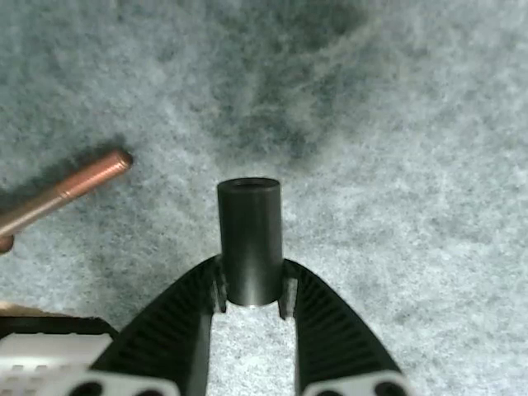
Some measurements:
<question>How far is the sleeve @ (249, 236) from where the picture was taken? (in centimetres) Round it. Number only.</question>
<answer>11</answer>
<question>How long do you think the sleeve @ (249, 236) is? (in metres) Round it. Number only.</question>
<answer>0.04</answer>
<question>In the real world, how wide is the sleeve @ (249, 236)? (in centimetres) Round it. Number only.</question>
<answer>2</answer>
